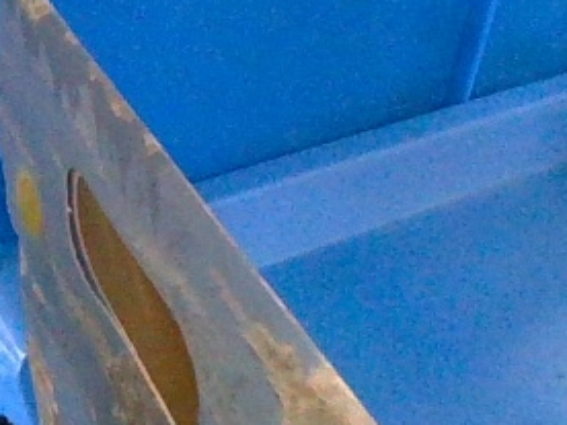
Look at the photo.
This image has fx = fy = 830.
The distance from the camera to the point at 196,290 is 8.9 cm.
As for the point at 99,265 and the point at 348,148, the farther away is the point at 348,148.
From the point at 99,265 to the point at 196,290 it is 3.3 cm.
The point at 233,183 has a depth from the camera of 30.3 cm.
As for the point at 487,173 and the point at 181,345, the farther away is the point at 487,173.
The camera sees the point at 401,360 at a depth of 27.7 cm.
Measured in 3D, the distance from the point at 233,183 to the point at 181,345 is 20.9 cm.
